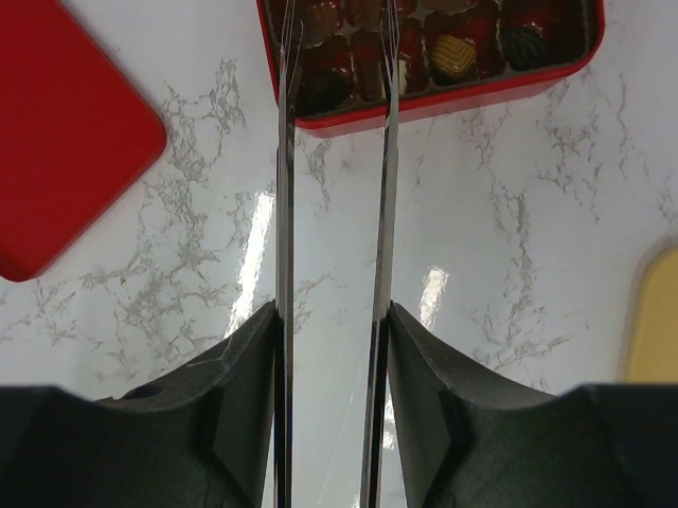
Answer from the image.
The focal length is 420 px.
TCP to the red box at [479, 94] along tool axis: 14.0 cm
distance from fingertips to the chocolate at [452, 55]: 18.9 cm
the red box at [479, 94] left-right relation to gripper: Right
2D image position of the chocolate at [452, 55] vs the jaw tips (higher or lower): Higher
